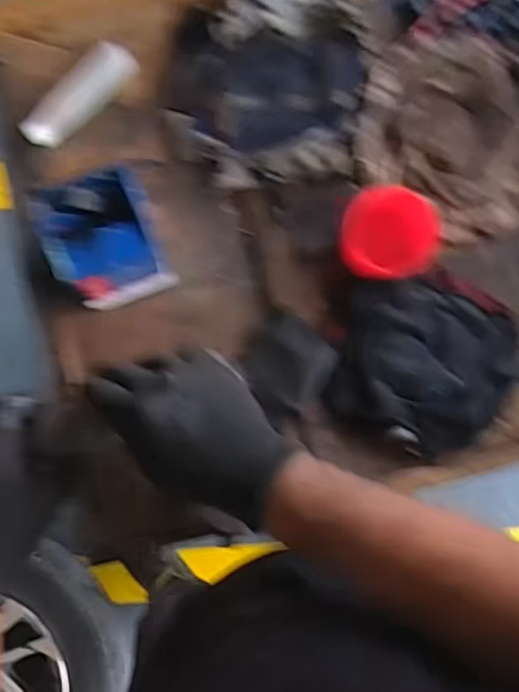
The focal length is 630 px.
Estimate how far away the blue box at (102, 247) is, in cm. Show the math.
Edges: (73, 179), (121, 307)
Physical size ≈ 11.1 cm
Size in pixels = √((121 − 73)² + (307 − 179)²) = 137 px
Distance = focal length × physical size ÷ size in pixels = 630 × 11.1 ÷ 137 = 51.0 cm
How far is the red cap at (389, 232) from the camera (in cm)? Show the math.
Edges: (338, 231), (441, 231)
Physical size ≈ 8.3 cm
Size in pixels = 441 − 338 = 103 px
Distance = focal length × physical size ÷ size in pixels = 630 × 8.3 ÷ 103 = 50.8 cm
